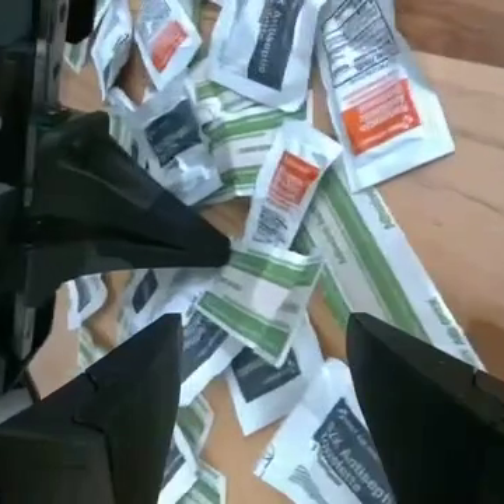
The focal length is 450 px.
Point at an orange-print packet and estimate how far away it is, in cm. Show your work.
Location: (385, 111)
Edges: (327, 101), (419, 70)
Size in the image = sqrt((419 - 327)^2 + (101 - 70)^2) = 97 px
Real size ≈ 2.9 cm
Distance from the camera = focal length * real size / size in the image = 450 * 2.9 / 97 = 13.5 cm
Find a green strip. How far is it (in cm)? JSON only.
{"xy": [265, 335], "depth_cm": 16.4}
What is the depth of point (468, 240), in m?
0.12
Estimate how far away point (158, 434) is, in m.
0.08
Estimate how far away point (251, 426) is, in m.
0.18
